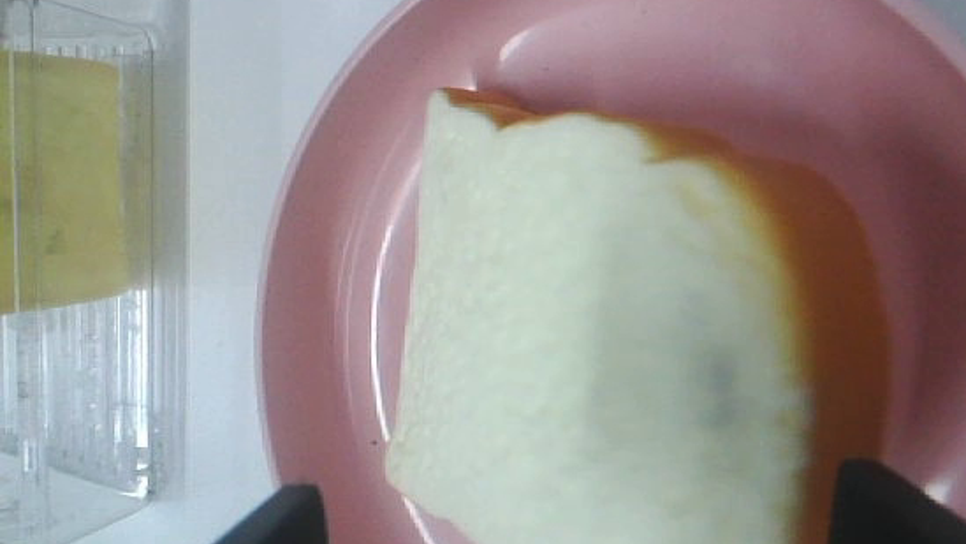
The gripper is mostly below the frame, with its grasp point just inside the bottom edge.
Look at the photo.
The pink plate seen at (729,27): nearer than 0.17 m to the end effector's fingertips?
Yes.
